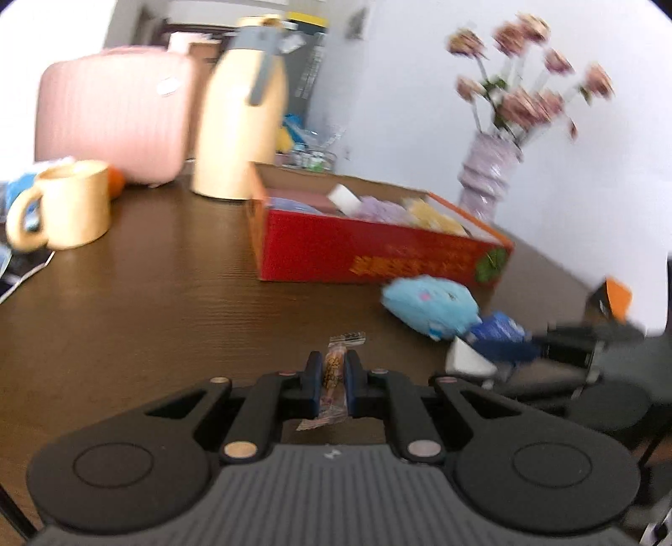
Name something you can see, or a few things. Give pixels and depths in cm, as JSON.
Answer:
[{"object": "dark wooden table", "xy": [146, 303], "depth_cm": 21.9}]

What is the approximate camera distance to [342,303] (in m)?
0.29

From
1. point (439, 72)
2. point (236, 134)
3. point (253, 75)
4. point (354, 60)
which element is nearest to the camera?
point (253, 75)

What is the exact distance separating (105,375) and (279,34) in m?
0.45

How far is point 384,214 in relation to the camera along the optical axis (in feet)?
1.46

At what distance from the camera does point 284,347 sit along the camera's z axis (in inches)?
8.62

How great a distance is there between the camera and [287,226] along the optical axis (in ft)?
0.86

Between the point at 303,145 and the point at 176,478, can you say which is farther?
the point at 303,145

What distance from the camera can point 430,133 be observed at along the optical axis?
48.69 inches

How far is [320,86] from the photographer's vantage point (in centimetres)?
251.1

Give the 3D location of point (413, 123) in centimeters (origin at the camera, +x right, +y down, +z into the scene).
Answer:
(38.2, -74.8, 133.9)

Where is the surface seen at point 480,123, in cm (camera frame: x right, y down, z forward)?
(54.2, -57.9, 97.0)

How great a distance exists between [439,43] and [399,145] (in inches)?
22.74

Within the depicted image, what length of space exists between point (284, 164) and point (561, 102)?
2.21 m

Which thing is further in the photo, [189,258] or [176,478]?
[189,258]

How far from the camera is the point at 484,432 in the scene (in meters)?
0.06

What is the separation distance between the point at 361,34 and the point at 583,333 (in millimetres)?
2391

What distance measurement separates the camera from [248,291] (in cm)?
27.0
